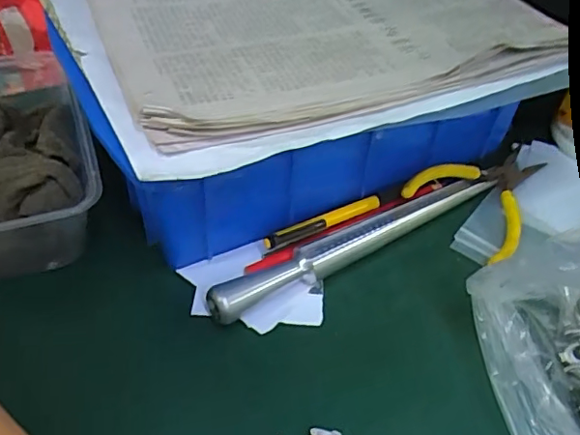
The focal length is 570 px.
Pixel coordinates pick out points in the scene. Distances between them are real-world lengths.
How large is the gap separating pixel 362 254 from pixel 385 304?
3.5 cm

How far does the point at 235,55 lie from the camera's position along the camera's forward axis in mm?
335

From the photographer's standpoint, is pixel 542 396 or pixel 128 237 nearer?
pixel 542 396

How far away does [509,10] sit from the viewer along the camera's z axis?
1.232ft

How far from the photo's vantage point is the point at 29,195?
30.3 cm

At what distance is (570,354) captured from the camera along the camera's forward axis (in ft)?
1.016

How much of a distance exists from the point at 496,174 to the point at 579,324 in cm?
12.2

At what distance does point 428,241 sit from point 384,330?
8.1 cm

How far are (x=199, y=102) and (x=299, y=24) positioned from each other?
0.116 metres

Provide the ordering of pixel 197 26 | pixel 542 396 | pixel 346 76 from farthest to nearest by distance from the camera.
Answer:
pixel 197 26, pixel 346 76, pixel 542 396

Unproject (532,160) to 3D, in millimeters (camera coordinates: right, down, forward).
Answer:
(179, -42, 418)

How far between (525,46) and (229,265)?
0.729ft

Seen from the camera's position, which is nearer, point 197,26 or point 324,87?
point 324,87

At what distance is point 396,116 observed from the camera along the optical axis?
0.309 meters

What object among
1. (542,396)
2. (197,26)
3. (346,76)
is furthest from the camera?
(197,26)

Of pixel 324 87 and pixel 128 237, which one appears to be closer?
pixel 324 87

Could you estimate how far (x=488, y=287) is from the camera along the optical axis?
303mm

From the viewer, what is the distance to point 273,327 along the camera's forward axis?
0.321 m

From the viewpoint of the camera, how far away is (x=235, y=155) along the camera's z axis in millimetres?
274

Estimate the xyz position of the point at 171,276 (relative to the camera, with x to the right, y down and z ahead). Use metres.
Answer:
(-0.072, 0.036, 0.342)

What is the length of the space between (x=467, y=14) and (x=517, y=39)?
4.7cm

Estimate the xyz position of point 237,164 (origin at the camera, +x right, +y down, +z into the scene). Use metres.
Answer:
(-0.025, -0.025, 0.273)

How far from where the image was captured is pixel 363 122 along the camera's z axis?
0.300m
